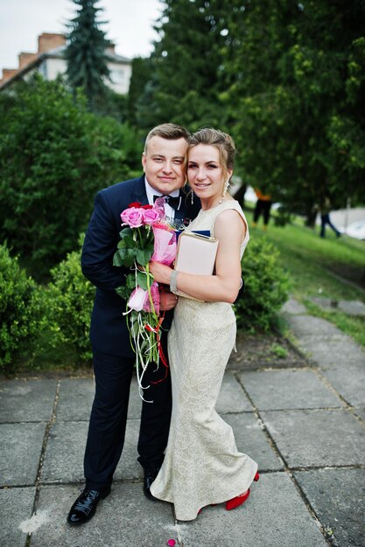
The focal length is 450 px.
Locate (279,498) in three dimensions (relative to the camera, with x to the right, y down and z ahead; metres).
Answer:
(0.62, 1.44, 2.88)

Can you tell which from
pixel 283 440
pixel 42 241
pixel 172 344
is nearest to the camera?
pixel 172 344

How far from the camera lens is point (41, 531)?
2.53 meters

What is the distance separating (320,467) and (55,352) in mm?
2805

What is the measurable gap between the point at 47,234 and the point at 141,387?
4.48m

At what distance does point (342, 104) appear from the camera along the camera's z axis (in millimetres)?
7293

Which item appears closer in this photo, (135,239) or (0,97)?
(135,239)

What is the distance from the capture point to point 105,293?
2.63m

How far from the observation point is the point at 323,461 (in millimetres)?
3258

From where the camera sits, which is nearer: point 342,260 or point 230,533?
point 230,533

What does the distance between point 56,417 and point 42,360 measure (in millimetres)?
1011

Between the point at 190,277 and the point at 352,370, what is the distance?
3192 millimetres

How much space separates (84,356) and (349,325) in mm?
3667

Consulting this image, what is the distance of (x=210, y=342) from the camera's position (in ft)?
8.20

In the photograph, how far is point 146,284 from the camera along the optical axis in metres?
2.32

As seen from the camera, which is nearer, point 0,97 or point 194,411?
point 194,411

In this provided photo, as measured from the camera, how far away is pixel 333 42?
24.5ft

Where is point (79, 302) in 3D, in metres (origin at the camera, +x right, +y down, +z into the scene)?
(-1.01, 0.29, 4.39)

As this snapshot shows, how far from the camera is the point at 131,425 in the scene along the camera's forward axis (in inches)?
143

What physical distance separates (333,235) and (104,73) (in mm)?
18889

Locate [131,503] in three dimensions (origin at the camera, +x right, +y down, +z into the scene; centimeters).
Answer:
(-32, 144, 279)

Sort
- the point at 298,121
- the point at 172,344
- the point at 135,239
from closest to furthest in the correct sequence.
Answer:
the point at 135,239
the point at 172,344
the point at 298,121

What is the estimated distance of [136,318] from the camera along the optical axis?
2463 mm
